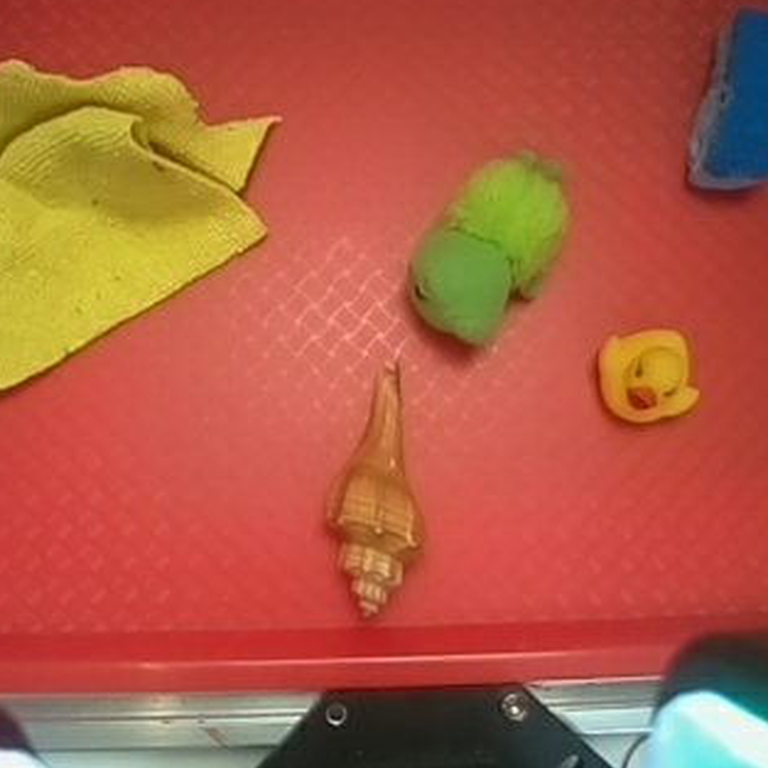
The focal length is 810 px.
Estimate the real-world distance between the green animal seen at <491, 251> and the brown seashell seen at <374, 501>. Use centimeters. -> 8.8
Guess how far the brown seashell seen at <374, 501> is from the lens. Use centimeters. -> 26.0
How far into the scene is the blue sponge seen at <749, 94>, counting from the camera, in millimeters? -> 275
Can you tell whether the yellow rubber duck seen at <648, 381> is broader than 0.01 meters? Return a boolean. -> True
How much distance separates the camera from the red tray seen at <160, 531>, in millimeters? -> 283
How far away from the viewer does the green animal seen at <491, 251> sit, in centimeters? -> 25.5
